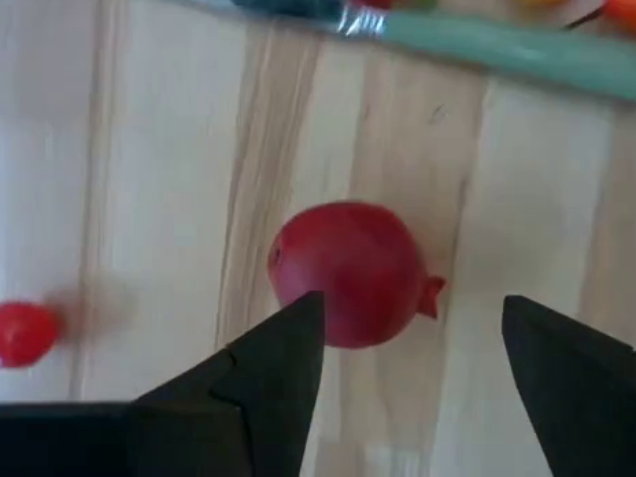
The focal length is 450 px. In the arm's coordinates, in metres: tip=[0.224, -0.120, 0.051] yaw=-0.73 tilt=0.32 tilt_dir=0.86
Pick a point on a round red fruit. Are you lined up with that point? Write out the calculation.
Round red fruit: pixel (350, 274)
Spot straight below the gripper: (410, 298)
Error right in the image: about -0.017 m
Error up in the image: about 0.008 m
Image right, in the arm's axes = (cos(yaw), sin(yaw)) = (cos(-0.73), sin(-0.73)) = (0.745, -0.667)
Image up, in the arm's axes = (-sin(yaw), cos(yaw)) = (0.667, 0.745)
Move = error right * image right + error up * image up = -0.017 * (0.745, -0.667) + 0.008 * (0.667, 0.745) = (-0.007, 0.017) m
New position = tip + move = (0.224, -0.120) + (-0.007, 0.017) = (0.217, -0.103) m
Distance to move = sqrt((-0.007)^2 + 0.017^2) = 0.018 m
Lined up (within 0.02 m)? 0.018 < 0.02, so yes
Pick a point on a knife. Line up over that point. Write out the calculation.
Knife: pixel (535, 55)
Spot straight below the gripper: (410, 298)
Error right in the image: about 0.042 m
Error up in the image: about 0.076 m
Image right, in the arm's axes = (cos(yaw), sin(yaw)) = (cos(-0.73), sin(-0.73)) = (0.745, -0.667)
Image up, in the arm's axes = (-sin(yaw), cos(yaw)) = (0.667, 0.745)
Move = error right * image right + error up * image up = 0.042 * (0.745, -0.667) + 0.076 * (0.667, 0.745) = (0.082, 0.029) m
New position = tip + move = (0.224, -0.120) + (0.082, 0.029) = (0.306, -0.091) m
Distance to move = sqrt(0.082^2 + 0.029^2) = 0.087 m
Lined up before moving (within 0.02 m)? 0.087 >= 0.02, so no
